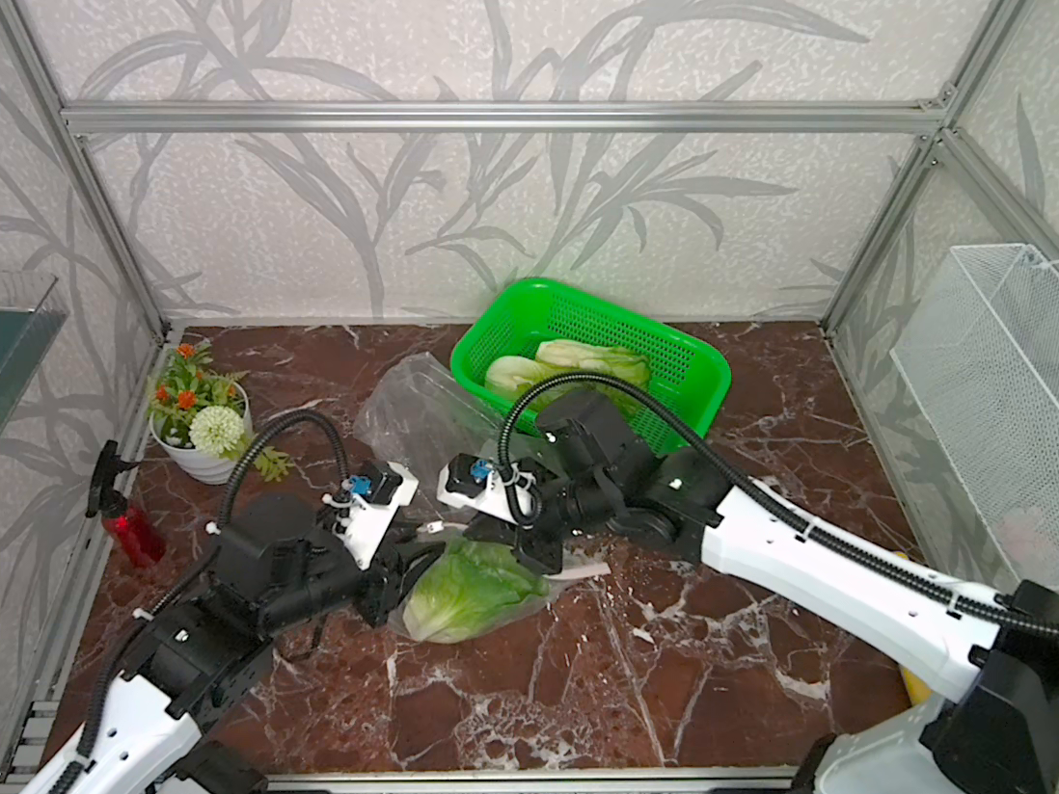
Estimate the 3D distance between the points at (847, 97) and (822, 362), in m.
0.422
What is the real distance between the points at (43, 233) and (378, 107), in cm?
48.4
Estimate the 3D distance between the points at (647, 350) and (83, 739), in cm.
89.5
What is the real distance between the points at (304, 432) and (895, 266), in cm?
95.5
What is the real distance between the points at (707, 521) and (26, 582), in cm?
86.0
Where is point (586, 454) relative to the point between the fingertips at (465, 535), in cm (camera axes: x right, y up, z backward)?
10.2, 9.8, 14.4
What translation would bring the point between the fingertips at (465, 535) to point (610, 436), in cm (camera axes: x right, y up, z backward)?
12.0, 11.4, 15.5
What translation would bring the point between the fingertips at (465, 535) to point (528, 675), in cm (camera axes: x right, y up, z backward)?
7.6, -19.5, -11.9
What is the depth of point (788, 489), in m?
1.024
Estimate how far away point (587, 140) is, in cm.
101.2
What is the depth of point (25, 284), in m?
0.882
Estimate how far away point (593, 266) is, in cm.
118.9
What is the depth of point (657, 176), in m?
1.063
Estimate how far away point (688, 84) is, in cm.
95.0
